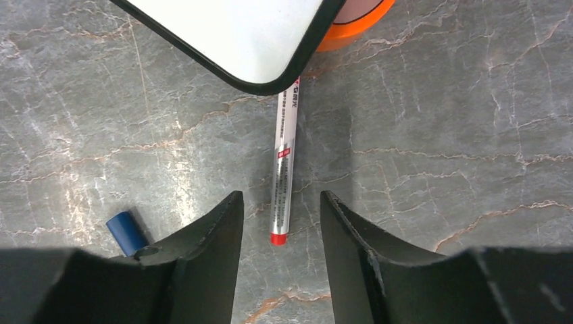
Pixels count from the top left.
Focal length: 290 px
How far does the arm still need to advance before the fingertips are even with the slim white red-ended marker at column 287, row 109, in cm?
3 centimetres

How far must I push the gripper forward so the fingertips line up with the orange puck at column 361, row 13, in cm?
4 centimetres

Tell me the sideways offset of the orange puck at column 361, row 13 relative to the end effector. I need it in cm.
Right by 3 centimetres

